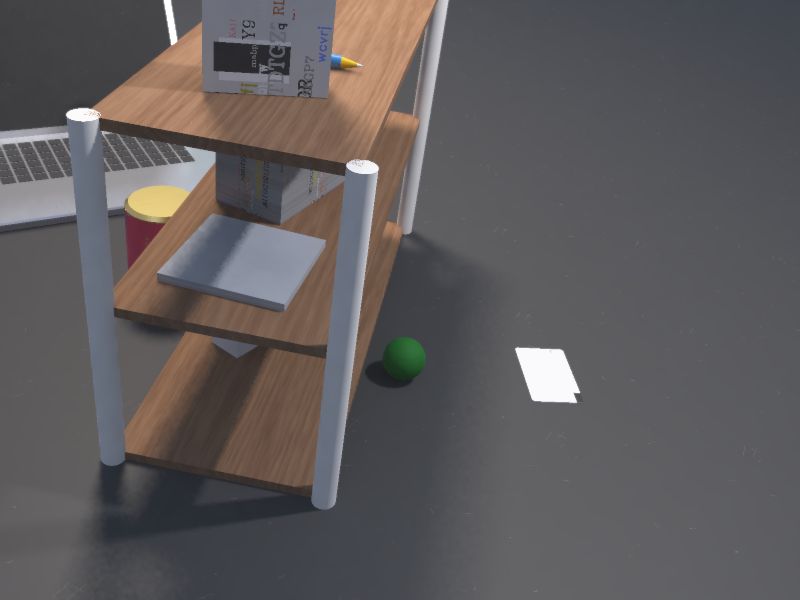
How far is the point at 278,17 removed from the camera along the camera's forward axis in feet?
1.85

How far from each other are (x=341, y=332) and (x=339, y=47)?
0.873ft

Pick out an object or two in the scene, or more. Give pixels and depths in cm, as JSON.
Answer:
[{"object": "tile", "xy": [243, 262], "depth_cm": 67.1}, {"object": "card", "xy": [548, 375], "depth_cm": 87.0}]

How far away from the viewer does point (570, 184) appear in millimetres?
1266

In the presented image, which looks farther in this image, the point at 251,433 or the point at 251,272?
the point at 251,433

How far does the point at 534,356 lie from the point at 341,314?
374mm

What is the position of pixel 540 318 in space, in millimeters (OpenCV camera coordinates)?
(162, 21, 957)

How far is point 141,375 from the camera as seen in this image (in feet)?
2.59

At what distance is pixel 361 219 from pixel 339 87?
147 mm

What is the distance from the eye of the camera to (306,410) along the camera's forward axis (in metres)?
0.77

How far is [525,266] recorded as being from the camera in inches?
41.27

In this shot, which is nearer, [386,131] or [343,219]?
[343,219]

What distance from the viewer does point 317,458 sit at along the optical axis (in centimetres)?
65.8

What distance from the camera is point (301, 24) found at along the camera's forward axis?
57.0 centimetres

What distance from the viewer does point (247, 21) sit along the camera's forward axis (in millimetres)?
562

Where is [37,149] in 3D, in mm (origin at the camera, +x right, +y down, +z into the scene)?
(-482, -200, 1105)

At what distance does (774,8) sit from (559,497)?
2241 mm
